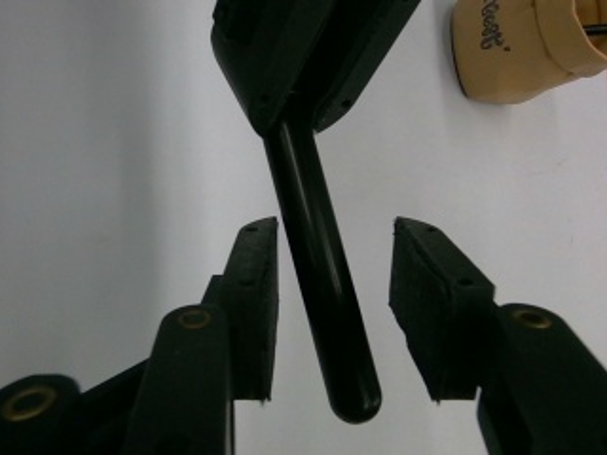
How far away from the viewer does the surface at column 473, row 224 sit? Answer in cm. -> Looks like 27.1cm.
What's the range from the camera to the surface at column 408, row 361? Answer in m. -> About 0.231m.
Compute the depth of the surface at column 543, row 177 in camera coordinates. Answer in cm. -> Close to 31.8cm.
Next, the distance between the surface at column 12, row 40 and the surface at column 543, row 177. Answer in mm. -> Around 340mm, point to point.
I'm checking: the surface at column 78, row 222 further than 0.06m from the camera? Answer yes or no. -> yes
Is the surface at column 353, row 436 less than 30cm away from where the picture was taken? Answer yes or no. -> yes
